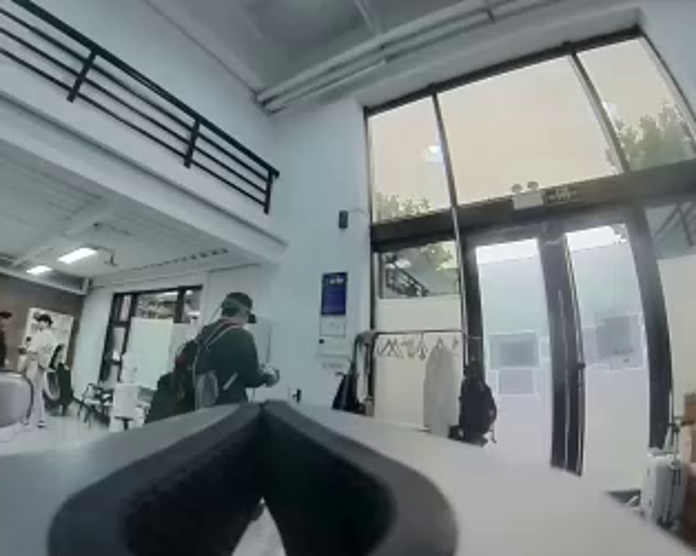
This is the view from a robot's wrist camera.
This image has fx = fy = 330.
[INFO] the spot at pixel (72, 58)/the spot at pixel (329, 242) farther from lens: The spot at pixel (329, 242).
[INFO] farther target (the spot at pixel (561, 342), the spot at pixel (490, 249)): The spot at pixel (490, 249).
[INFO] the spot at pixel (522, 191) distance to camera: 10.4 ft.
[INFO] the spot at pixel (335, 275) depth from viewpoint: 11.6 ft.
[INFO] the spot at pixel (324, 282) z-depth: 11.8 ft.
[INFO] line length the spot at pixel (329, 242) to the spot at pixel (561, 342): 7.9 ft.
